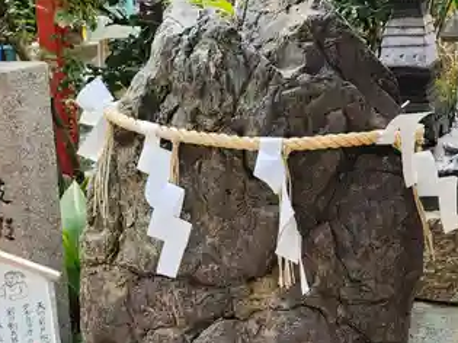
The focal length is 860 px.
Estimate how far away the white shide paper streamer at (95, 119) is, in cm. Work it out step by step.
Endpoints: (100, 77), (81, 157)
True span ≈ 27.9 cm
Span in pixels = √((100 - 81)² + (157 - 77)²) = 82 px
Distance from the camera = focal length · true span / span in pixels = 860 · 27.9 / 82 = 292.6 cm
